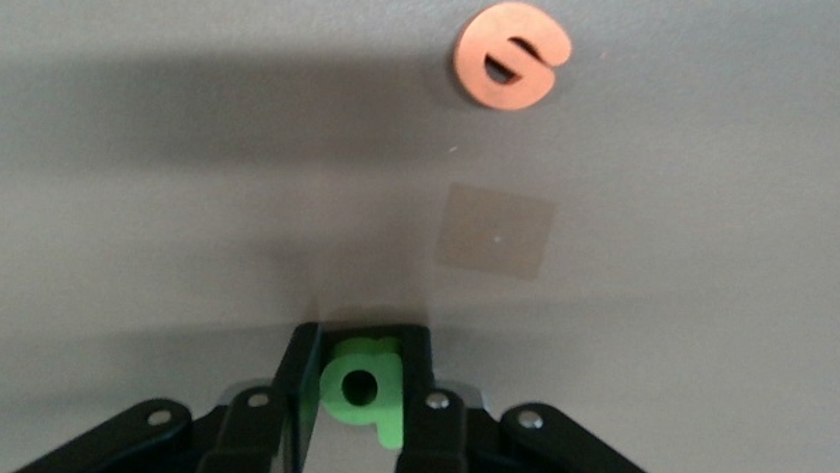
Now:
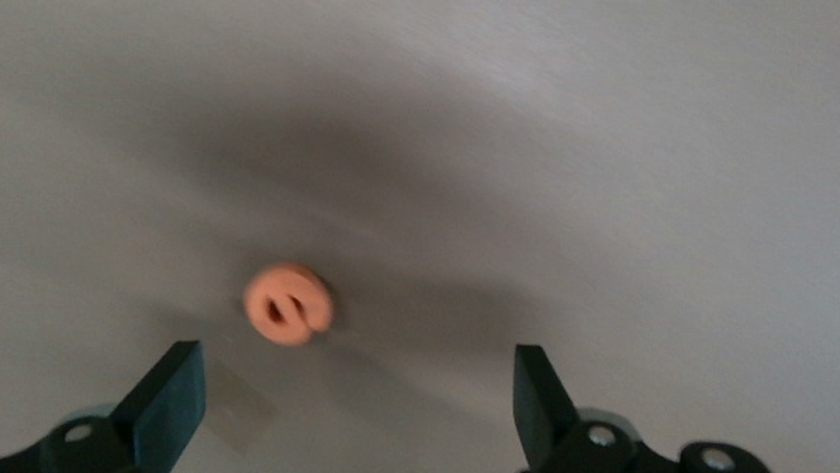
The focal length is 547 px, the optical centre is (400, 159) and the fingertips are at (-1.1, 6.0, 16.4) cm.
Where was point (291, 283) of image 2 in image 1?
[507, 19]
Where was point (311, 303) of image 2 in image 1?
[539, 32]
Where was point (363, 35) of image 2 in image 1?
out of view
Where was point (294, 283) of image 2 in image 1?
[509, 18]
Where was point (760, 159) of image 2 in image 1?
out of view
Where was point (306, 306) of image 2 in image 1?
[534, 40]
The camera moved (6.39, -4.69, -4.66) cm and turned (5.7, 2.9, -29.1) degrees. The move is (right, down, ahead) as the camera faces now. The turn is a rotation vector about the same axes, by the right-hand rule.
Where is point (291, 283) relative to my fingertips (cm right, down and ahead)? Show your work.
Same point in image 1: (507, 19)
Lens distortion: small
Without the rotation = (507, 19) rotated by (-5.7, -2.9, 29.1) degrees = (518, 135)
Disparity in x = 518 - 291 = 227 px
Pixels from centre = 518 - 400 = 118 px
Depth = (focal length * move right - pixels from centre * move ahead) / disparity = (547 * 6.39 - 118 * (-4.66)) / 227 = (3495.33 - (-549.88)) / 227 = 4045.21 / 227 = 17.8 cm
Right of the camera = (x - centre x) * depth / focal length = (291 - 400) * 17.8 / 547 = -3.5 cm
Down from the camera = (y - centre y) * depth / focal length = (283 - 159) * 17.8 / 547 = 4.0 cm
From the fingertips = (right, down, depth) - fingertips = (-3.5, 4.0, 17.8) - (-1.1, 6.0, 16.4) = (-2.4, -2.0, 1.4) cm
Would closing now pinch that exact spot? no
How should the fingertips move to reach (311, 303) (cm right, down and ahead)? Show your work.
Same point in image 1: (539, 32)
Lens distortion: small
Without the rotation = (539, 32) rotated by (-5.7, -2.9, 29.1) degrees = (539, 161)
Disparity in x = 539 - 311 = 228 px
Pixels from centre = 539 - 400 = 139 px
Depth = (focal length * move right - pixels from centre * move ahead) / disparity = (547 * 6.39 - 139 * (-4.66)) / 228 = (3495.33 - (-647.74)) / 228 = 4143.07 / 228 = 18.2 cm
Right of the camera = (x - centre x) * depth / focal length = (311 - 400) * 18.2 / 547 = -3.0 cm
Down from the camera = (y - centre y) * depth / focal length = (303 - 159) * 18.2 / 547 = 4.8 cm
From the fingertips = (right, down, depth) - fingertips = (-3.0, 4.8, 18.2) - (-1.1, 6.0, 16.4) = (-1.9, -1.2, 1.8) cm
Would closing now pinch that exact spot? no
